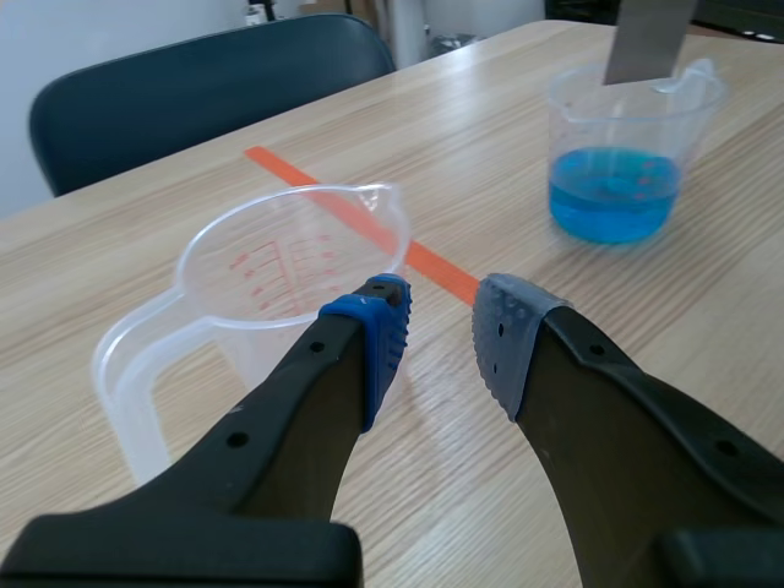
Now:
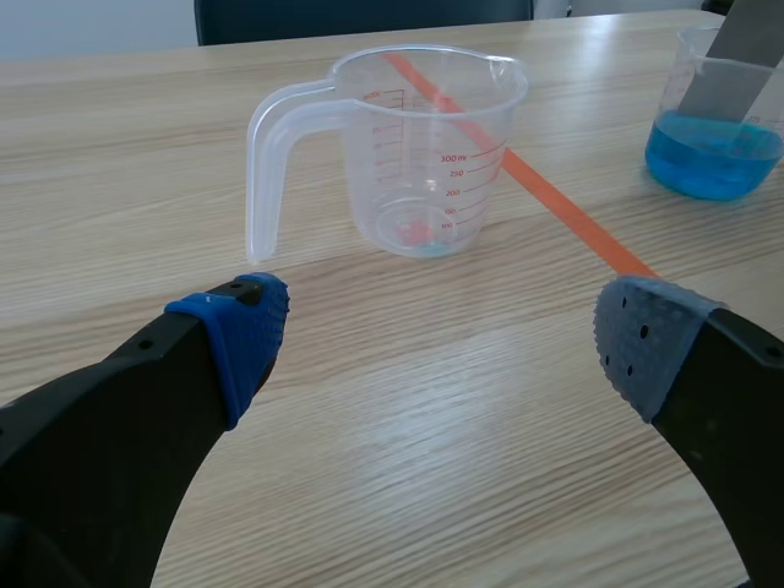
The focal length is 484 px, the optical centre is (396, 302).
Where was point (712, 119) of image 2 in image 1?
[606, 170]
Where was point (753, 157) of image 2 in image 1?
[658, 194]
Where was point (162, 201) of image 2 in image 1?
[30, 440]
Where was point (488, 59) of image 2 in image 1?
[357, 190]
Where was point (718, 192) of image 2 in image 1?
[635, 234]
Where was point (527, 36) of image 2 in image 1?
[393, 91]
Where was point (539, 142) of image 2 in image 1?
[440, 220]
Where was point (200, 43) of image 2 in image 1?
[54, 192]
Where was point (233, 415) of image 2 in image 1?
on the gripper
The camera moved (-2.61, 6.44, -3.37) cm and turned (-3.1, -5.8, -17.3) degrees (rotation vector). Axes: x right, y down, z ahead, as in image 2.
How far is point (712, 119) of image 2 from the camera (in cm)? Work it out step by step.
In image 1: (606, 170)
Lens distortion: small
Without the rotation = (606, 170) rotated by (3.1, 5.8, 17.3) degrees = (706, 215)
Parallax in y = 215 - 119 = 96 px
Pixels from centre = 215 - 302 = -87 px
Depth = (focal length * move down - pixels from centre * move ahead) / parallax = (484 * 6.44 - (-87) * (-3.37)) / 96 = (3116.96 - 293.19) / 96 = 2823.77 / 96 = 29.4 cm
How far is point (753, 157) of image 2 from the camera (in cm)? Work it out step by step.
In image 1: (658, 194)
Lens distortion: small
Without the rotation = (658, 194) rotated by (3.1, 5.8, 17.3) degrees = (754, 256)
Parallax in y = 256 - 157 = 99 px
Pixels from centre = 256 - 302 = -46 px
Depth = (focal length * move down - pixels from centre * move ahead) / parallax = (484 * 6.44 - (-46) * (-3.37)) / 99 = (3116.96 - 155.02) / 99 = 2961.94 / 99 = 29.9 cm
